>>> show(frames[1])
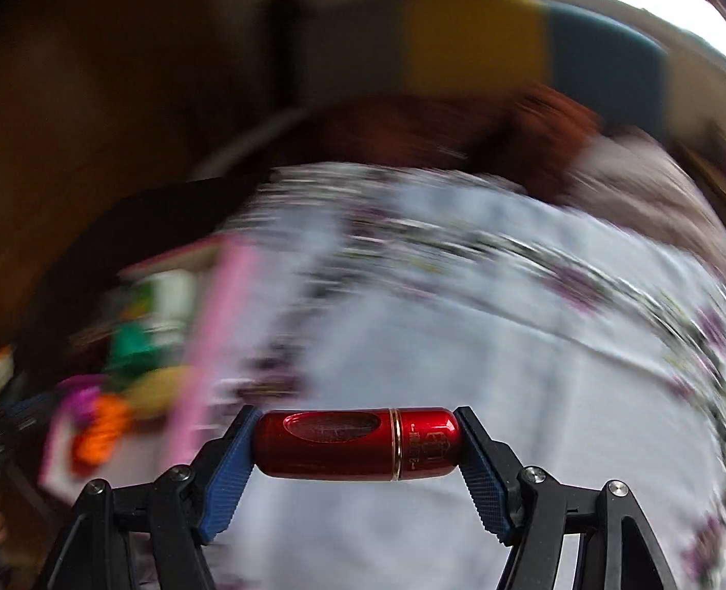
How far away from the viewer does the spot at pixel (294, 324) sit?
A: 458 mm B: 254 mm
B: 254 mm
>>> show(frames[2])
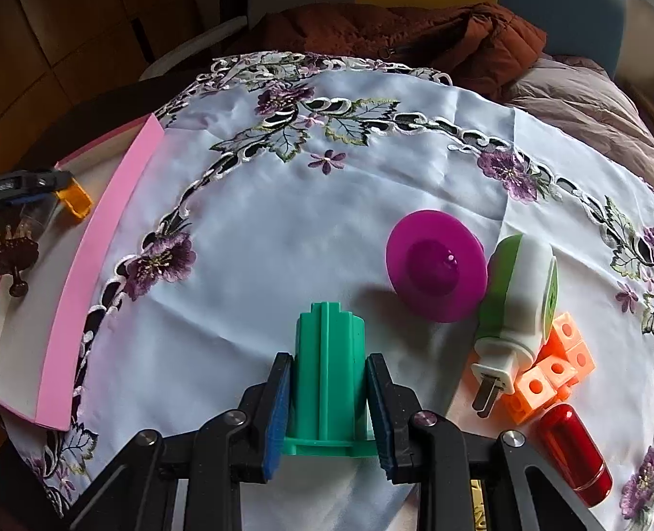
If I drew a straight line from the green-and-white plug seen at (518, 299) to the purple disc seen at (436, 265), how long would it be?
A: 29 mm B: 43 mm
B: 43 mm
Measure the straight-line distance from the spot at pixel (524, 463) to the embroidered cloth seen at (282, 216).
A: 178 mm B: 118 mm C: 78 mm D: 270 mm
A: 178 mm
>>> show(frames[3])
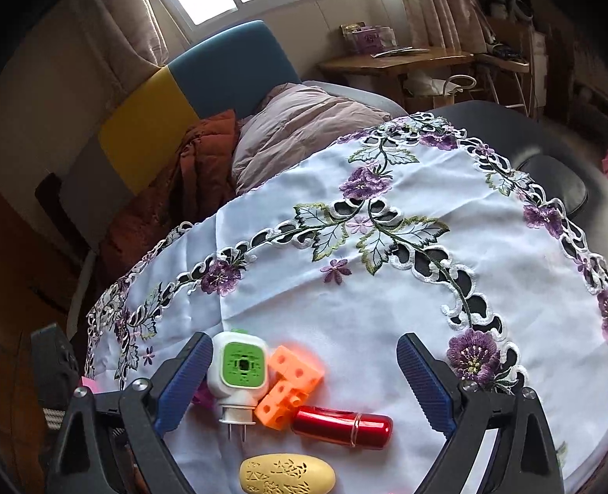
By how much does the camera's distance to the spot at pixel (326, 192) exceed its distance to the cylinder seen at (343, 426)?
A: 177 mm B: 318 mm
A: 177 mm
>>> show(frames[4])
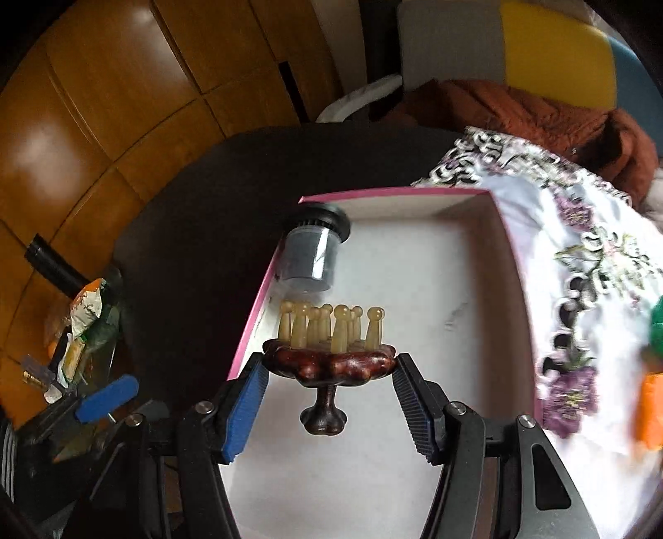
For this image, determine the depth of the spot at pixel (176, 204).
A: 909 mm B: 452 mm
B: 452 mm
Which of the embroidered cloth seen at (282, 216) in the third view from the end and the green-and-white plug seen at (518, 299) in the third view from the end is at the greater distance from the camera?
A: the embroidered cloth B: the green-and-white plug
A: the embroidered cloth
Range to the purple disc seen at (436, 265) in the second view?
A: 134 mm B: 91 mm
A: 134 mm
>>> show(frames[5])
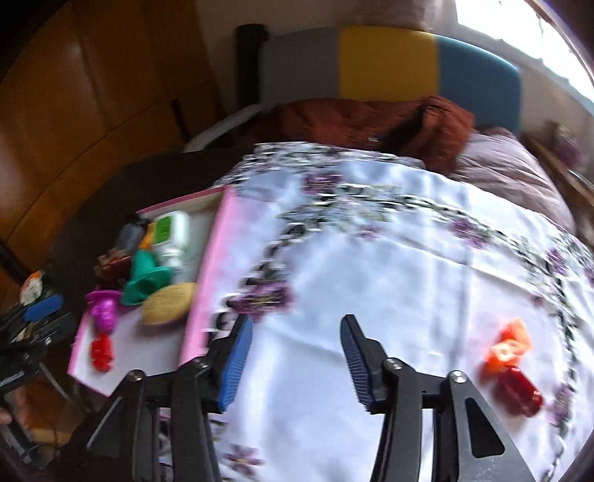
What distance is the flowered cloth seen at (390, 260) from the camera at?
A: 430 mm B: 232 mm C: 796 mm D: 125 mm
B: 232 mm
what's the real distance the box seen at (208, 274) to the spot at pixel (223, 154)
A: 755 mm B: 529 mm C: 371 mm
C: 371 mm
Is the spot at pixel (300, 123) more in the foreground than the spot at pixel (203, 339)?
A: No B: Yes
A: No
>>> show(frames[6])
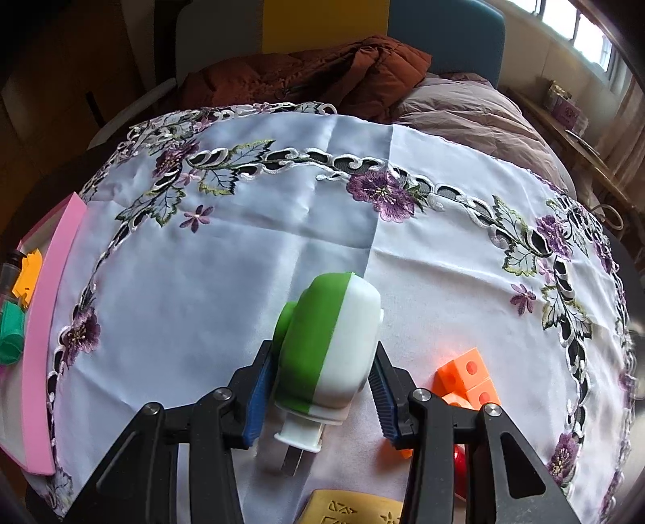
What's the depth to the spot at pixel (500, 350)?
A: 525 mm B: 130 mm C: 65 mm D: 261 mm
B: 130 mm
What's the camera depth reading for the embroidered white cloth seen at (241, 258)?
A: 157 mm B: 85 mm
A: 157 mm
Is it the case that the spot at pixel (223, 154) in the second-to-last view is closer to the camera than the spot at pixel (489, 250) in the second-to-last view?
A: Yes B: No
B: No
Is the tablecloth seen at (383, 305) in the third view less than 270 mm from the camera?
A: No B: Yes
B: Yes
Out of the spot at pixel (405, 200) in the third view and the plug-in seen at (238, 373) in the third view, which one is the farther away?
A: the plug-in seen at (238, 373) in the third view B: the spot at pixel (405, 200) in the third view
B: the spot at pixel (405, 200) in the third view
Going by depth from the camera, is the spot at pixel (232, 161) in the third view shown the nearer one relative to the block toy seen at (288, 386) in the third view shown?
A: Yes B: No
B: No
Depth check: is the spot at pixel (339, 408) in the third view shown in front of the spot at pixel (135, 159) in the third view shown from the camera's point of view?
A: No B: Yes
B: Yes
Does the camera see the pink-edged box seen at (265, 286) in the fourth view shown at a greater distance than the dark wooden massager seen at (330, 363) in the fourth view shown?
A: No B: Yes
B: Yes
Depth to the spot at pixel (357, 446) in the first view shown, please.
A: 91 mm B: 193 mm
A: 91 mm
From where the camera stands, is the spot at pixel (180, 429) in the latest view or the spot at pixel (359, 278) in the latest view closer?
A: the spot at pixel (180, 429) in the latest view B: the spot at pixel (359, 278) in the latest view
A: the spot at pixel (180, 429) in the latest view
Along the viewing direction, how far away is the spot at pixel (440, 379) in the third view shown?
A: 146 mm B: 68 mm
B: 68 mm
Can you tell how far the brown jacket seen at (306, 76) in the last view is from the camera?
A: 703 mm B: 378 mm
B: 378 mm
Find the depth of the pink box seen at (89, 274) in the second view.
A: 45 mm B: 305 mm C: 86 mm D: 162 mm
D: 162 mm
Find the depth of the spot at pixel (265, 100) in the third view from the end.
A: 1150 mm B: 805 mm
B: 805 mm
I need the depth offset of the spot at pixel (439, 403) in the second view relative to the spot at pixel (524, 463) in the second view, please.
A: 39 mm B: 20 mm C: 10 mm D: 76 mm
D: 76 mm
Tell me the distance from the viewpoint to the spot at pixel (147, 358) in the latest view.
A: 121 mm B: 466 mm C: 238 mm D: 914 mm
A: 121 mm
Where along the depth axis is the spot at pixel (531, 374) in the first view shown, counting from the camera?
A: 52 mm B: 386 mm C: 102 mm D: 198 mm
D: 198 mm
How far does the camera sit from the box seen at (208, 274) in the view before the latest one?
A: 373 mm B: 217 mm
B: 217 mm
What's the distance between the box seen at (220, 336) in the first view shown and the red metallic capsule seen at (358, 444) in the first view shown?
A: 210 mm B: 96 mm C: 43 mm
A: 210 mm
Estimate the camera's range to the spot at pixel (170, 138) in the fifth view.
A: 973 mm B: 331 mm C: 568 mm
A: 973 mm
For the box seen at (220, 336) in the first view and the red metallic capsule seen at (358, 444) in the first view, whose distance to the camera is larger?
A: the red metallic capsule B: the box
B: the box
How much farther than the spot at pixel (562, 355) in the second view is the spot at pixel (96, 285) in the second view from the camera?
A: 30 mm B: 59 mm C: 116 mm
B: 59 mm
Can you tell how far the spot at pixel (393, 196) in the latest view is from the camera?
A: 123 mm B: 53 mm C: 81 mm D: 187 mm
D: 187 mm
